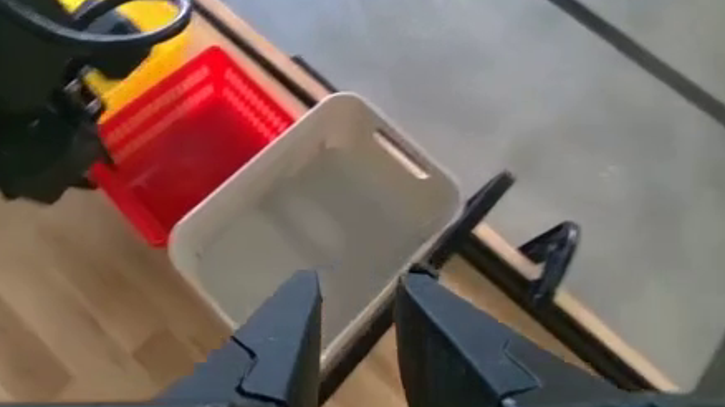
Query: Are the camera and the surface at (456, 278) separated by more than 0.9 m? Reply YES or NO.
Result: NO
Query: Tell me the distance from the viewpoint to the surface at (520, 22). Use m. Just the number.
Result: 1.619
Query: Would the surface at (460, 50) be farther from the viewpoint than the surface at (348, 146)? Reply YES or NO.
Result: YES
